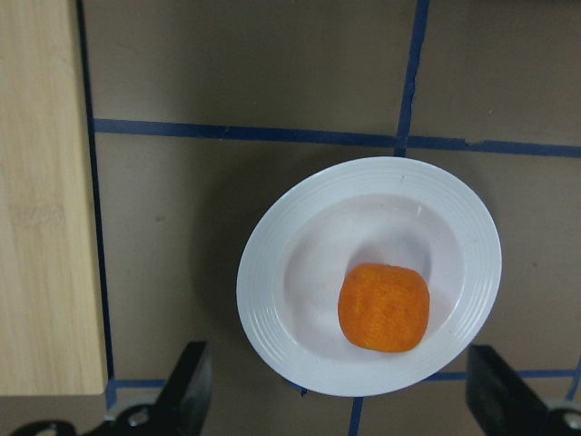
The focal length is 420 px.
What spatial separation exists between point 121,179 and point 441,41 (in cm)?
26.4

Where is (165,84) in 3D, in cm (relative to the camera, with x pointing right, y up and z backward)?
(-9.1, 9.7, -30.3)

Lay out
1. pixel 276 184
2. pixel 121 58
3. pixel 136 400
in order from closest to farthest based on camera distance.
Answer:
pixel 121 58 < pixel 276 184 < pixel 136 400

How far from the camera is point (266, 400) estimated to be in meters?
0.41

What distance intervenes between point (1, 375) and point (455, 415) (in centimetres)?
44.1

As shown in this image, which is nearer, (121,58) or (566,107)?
(121,58)

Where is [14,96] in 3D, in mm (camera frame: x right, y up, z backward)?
(-190, 84, -286)

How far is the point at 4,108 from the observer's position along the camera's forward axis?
0.29 metres

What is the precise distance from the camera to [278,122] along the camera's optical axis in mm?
322

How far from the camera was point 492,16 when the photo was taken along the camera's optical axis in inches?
12.39

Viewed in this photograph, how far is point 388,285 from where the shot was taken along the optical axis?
0.33m

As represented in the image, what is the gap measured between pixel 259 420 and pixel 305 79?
1.067ft

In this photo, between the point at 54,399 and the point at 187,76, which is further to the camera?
the point at 54,399

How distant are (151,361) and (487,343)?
0.33 metres

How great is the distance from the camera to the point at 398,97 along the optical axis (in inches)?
12.88

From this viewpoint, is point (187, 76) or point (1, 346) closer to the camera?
point (187, 76)

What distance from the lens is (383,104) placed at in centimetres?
32.7

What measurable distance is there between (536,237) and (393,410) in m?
0.22

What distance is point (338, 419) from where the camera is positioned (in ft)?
1.42

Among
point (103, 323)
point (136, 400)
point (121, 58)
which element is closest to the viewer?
point (121, 58)

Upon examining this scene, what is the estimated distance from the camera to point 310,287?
1.191ft

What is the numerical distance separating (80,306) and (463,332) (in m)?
0.33

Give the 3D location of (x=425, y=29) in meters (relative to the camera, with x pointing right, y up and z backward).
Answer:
(0.098, 0.141, -0.312)
